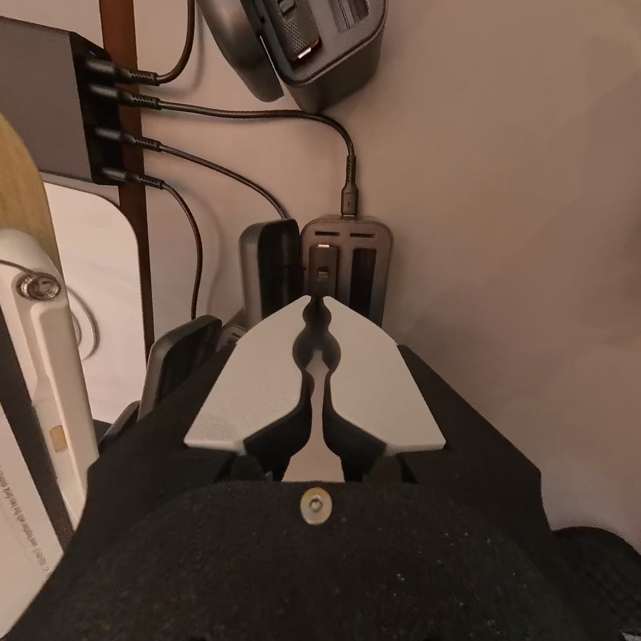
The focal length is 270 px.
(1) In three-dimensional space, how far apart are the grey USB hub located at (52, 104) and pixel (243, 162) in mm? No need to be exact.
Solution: ~101 millimetres
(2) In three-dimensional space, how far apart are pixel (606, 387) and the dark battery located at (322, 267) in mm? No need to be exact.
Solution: ~242 millimetres
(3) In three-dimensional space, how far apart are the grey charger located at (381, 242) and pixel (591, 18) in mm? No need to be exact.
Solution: ~144 millimetres
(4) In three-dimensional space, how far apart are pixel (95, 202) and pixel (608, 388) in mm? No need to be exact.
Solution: ~402 millimetres
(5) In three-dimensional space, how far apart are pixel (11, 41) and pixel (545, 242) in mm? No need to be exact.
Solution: ~315 millimetres
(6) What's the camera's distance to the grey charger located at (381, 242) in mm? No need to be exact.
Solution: ~135 millimetres
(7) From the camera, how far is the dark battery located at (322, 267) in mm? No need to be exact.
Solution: ~138 millimetres
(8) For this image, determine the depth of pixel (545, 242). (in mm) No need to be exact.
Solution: ~170 millimetres
